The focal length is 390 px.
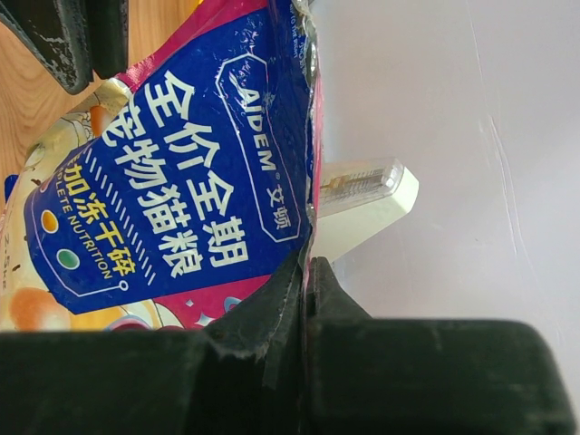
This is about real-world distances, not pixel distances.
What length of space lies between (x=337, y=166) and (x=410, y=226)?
0.426ft

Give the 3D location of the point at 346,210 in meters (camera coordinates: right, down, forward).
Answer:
(0.051, -0.006, 0.340)

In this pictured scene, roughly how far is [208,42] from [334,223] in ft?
0.77

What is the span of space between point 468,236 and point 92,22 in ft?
1.18

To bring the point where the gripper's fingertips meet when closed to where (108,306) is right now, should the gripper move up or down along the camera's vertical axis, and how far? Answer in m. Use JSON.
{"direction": "down", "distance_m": 0.026}

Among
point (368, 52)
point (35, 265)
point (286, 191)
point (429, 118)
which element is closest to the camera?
point (286, 191)

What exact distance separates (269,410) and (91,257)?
0.510 ft

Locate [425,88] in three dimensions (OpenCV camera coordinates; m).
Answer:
(0.158, -0.150, 0.438)

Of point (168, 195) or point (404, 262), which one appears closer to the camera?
point (168, 195)

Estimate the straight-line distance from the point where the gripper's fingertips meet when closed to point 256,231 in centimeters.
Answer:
2.6

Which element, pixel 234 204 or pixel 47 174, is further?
pixel 47 174

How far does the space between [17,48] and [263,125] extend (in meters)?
0.32

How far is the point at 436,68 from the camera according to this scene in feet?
1.41

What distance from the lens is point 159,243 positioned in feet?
0.58

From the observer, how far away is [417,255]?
432mm

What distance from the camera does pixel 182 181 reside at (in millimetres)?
165

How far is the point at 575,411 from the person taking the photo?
0.30 metres

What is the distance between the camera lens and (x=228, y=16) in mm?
144

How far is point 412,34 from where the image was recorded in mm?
459

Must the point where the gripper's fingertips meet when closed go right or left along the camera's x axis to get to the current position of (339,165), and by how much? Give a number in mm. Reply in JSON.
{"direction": "right", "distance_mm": 41}

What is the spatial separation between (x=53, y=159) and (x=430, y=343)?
0.23m

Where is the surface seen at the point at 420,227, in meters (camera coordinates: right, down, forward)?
(0.150, 0.012, 0.432)

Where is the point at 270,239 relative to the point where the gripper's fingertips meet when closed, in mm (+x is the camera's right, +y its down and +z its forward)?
(-15, -8, 10)

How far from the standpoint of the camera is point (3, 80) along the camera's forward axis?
34.5 centimetres

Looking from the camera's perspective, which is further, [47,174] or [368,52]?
[368,52]

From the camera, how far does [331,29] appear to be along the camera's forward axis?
58.4 cm

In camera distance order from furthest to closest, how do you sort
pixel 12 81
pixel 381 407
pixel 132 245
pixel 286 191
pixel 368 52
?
pixel 368 52
pixel 12 81
pixel 132 245
pixel 286 191
pixel 381 407
